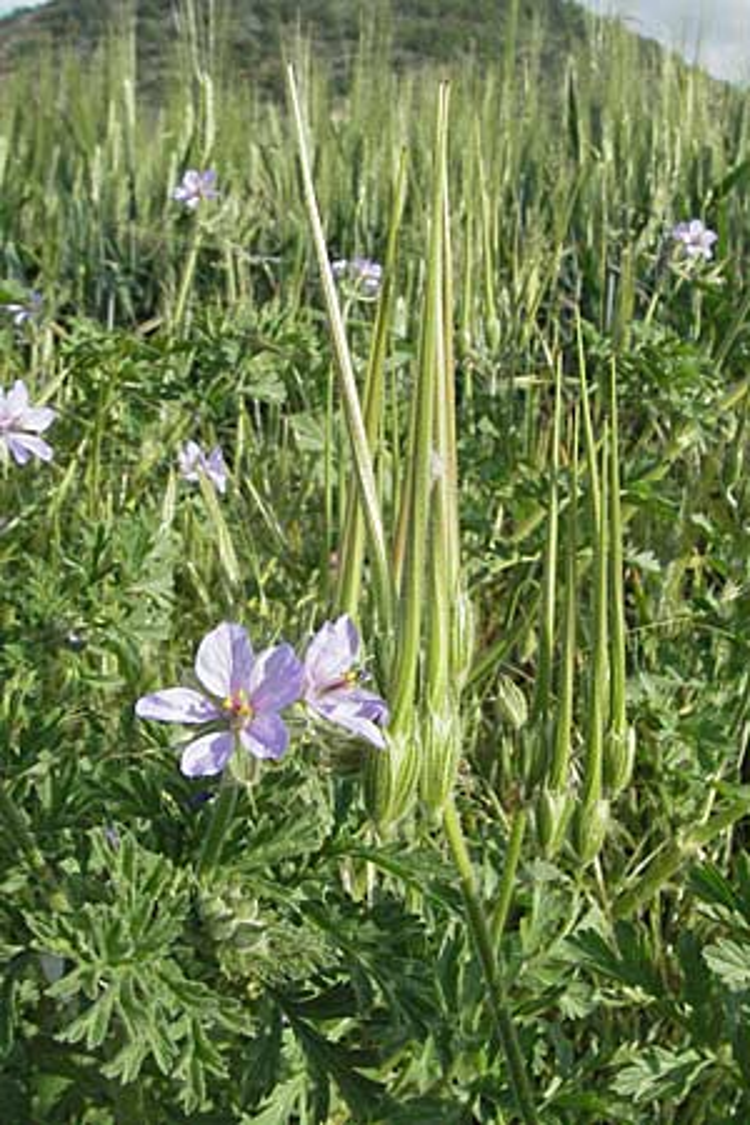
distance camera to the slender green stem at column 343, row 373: 33.4 centimetres
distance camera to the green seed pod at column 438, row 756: 33.9 centimetres
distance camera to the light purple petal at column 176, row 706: 36.5 centimetres
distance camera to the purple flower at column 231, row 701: 36.2 centimetres
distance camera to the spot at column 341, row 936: 38.9 centimetres
